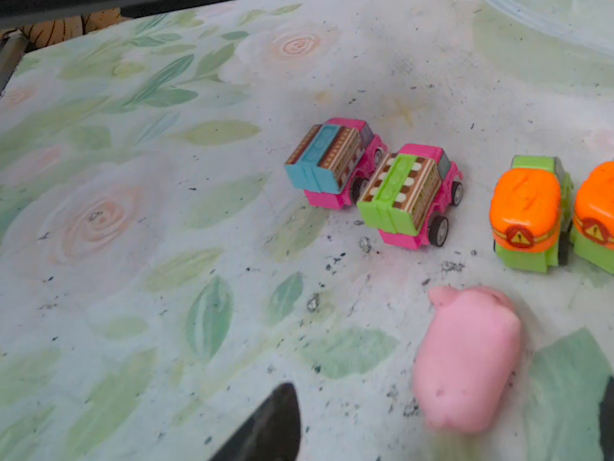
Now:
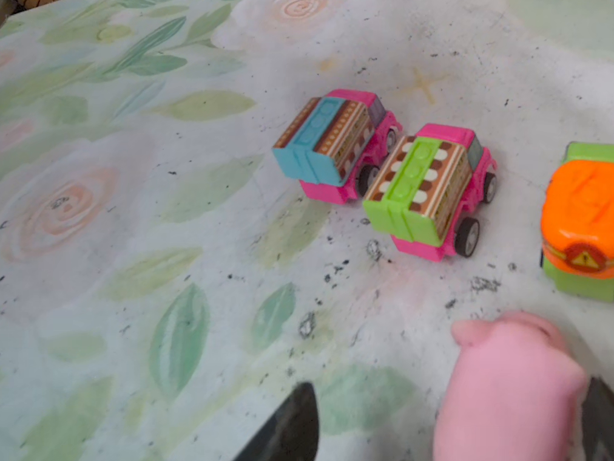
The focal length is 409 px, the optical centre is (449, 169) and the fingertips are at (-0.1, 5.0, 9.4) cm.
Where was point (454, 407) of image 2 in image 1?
[427, 347]
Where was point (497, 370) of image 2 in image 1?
[456, 316]
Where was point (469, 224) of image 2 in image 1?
[439, 220]
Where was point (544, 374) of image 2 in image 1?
[492, 321]
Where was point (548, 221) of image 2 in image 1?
[494, 212]
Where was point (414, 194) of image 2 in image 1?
[396, 196]
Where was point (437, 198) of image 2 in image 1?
[414, 198]
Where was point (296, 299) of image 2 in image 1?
[303, 283]
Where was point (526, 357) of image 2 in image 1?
[480, 310]
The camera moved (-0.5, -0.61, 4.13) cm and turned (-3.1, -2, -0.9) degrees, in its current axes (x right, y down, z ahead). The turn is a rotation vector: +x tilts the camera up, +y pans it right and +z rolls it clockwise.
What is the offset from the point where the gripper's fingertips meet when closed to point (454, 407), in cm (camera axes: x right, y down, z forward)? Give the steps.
Match in image 1: (427, 347)
Lens distortion: small
Corrected for the turn = (427, 347) rotated by (3.1, 2, 0.9) degrees = (439, 321)
Parallax in y = 321 - 407 = -86 px
Pixels from centre = 321 - 169 = 152 px
Depth = (focal length × move down - pixels from centre × move ahead) / parallax = (409 × (-0.61) - 152 × 4.13) / (-86) = (-249.49 - 627.76) / (-86) = -877.25 / (-86) = 10.2 cm
Right of the camera ≈ 0.1 cm
Down from the camera ≈ 5.5 cm
Offset = (right, down, depth) - fingertips = (0.1, 5.5, 10.2) - (-0.1, 5.0, 9.4) = (0.2, 0.5, 0.8) cm
Between the fingers? yes
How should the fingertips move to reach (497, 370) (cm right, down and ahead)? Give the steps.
Match in image 1: (456, 316)
Lens distortion: small
Corrected for the turn = (456, 316) rotated by (3.1, 2, 0.9) degrees = (468, 292)
Parallax in y = 292 - 370 = -78 px
Pixels from centre = 292 - 169 = 123 px
Depth = (focal length × move down - pixels from centre × move ahead) / parallax = (409 × (-0.61) - 123 × 4.13) / (-78) = (-249.49 - 507.99) / (-78) = -757.48 / (-78) = 9.7 cm
Right of the camera ≈ 1.1 cm
Down from the camera ≈ 4.5 cm
Offset = (right, down, depth) - fingertips = (1.1, 4.5, 9.7) - (-0.1, 5.0, 9.4) = (1.2, -0.5, 0.3) cm
Between the fingers? maybe
